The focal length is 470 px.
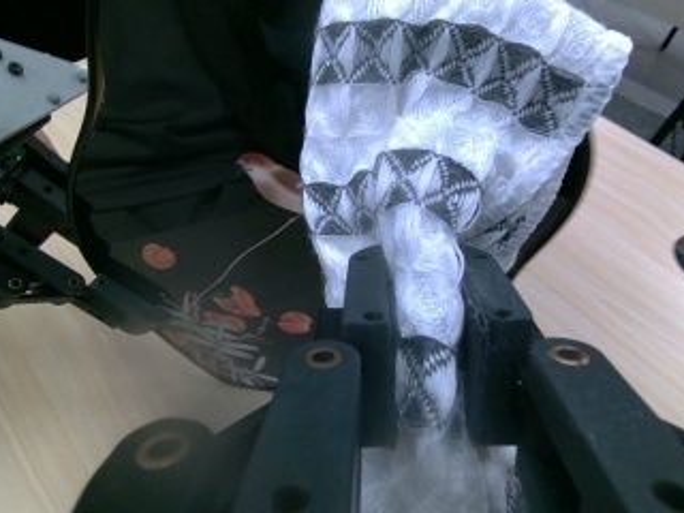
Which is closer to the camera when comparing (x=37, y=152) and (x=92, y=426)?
(x=37, y=152)

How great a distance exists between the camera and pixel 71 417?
28.9cm

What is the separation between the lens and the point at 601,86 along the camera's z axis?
87 millimetres

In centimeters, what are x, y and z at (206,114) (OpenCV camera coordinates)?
(-4.4, -4.6, 15.4)

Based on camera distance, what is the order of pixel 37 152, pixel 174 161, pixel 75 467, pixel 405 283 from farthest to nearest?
pixel 75 467 > pixel 37 152 > pixel 174 161 > pixel 405 283

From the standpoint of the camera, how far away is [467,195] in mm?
94

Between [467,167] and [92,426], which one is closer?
[467,167]

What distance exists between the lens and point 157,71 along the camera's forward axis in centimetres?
14.6

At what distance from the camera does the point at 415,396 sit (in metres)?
0.081

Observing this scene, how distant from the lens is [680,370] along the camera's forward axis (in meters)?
0.283

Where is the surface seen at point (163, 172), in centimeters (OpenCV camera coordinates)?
(-6.6, -3.1, 17.6)

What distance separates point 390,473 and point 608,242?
0.326m

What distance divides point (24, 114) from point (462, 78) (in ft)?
0.503

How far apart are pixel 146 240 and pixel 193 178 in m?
0.049

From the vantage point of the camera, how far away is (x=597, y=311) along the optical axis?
1.018 feet

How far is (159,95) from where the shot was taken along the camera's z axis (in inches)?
5.94

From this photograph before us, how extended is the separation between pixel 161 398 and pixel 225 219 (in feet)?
0.527

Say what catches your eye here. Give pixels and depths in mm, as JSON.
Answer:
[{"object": "cloth", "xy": [437, 129], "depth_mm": 98}]
